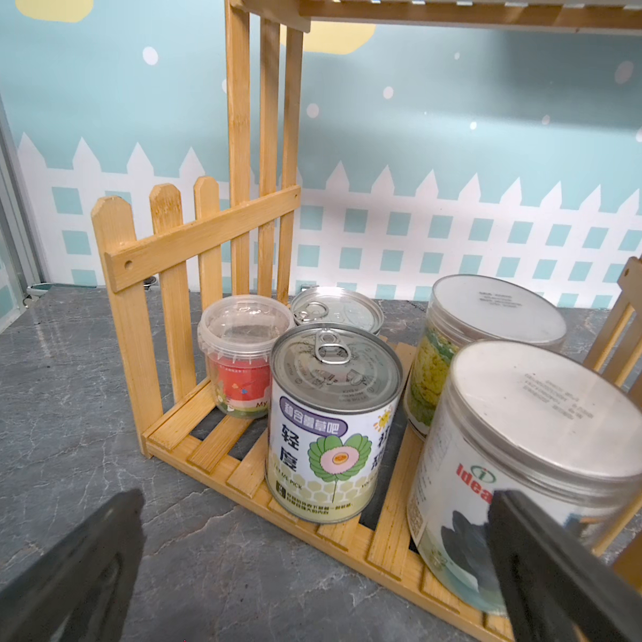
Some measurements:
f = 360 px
the flower-label tin can measured width ... 65 mm
range to the shelf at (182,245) ... 226 mm
the flower-label tin can at (329,423) / the shelf distance ... 137 mm
